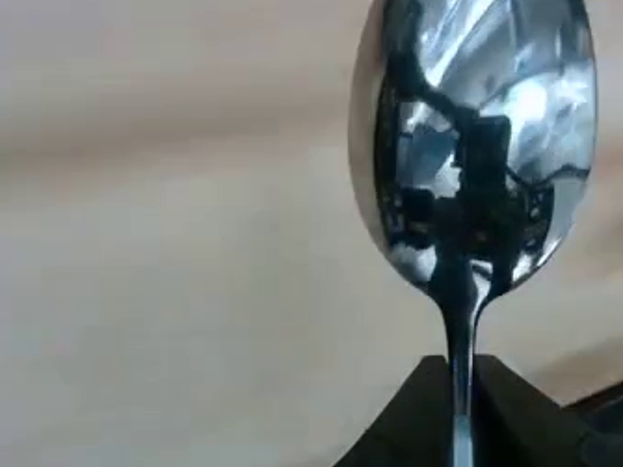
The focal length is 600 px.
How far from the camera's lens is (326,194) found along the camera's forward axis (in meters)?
0.168

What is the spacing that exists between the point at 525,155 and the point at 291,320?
102 millimetres

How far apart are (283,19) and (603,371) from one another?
0.169 metres

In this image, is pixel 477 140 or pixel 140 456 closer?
pixel 477 140

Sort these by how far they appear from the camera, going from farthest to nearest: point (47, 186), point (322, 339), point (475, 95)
1. point (322, 339)
2. point (47, 186)
3. point (475, 95)

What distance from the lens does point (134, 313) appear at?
161mm

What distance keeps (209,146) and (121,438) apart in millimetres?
81

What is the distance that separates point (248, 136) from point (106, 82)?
34 mm

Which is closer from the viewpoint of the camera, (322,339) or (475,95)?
(475,95)

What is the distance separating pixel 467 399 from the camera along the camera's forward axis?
0.088 m

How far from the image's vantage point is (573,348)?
207 millimetres

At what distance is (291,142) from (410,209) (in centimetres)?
7.9

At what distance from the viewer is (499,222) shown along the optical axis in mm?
88

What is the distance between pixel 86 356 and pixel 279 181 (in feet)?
0.217

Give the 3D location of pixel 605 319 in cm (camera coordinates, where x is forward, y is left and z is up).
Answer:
(20.9, -10.9, -3.1)

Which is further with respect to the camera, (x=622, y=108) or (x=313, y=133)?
(x=622, y=108)

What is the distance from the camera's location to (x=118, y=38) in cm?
14.7

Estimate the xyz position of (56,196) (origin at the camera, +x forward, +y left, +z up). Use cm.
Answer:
(15.0, 5.8, 0.8)

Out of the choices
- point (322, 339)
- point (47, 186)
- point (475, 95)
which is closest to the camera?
point (475, 95)

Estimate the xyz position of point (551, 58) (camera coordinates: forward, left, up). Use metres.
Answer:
(0.085, -0.035, 0.025)

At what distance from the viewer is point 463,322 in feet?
0.302

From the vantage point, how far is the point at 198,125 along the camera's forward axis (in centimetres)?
15.5

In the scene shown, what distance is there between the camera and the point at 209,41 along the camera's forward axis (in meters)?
0.152
